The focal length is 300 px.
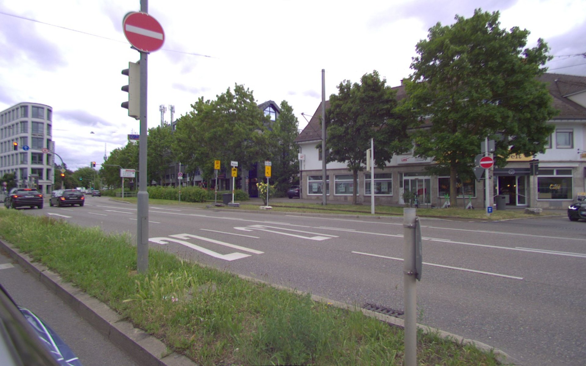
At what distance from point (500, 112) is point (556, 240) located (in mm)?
9299

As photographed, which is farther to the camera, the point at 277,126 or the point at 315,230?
the point at 277,126

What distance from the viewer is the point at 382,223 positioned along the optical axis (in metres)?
13.2

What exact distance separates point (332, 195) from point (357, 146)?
10.5 m

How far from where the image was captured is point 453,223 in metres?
13.0

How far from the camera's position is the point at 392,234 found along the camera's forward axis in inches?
381

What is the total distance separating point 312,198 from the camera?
3309cm

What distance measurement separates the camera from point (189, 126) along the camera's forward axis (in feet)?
140

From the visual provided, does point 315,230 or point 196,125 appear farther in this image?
point 196,125

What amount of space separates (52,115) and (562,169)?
9347cm

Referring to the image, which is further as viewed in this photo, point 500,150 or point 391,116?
point 391,116

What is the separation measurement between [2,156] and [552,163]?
4119 inches

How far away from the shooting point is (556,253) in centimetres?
681

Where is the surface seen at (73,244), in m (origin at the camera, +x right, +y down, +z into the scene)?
(-5.05, 1.42, 7.14)

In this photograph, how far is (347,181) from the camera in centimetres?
3082

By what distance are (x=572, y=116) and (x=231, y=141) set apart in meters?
32.0

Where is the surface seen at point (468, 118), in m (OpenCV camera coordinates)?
(9.57, -3.28, 16.17)

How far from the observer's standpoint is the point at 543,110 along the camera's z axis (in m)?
15.8

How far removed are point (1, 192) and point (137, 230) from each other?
304 feet

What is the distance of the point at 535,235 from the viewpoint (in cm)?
991

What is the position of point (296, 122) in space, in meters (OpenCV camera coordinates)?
(1.19, -8.18, 43.23)

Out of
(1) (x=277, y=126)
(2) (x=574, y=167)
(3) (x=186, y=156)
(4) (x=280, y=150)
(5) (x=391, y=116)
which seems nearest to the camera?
(5) (x=391, y=116)

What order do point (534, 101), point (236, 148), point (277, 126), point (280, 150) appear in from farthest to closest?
point (280, 150) → point (277, 126) → point (236, 148) → point (534, 101)
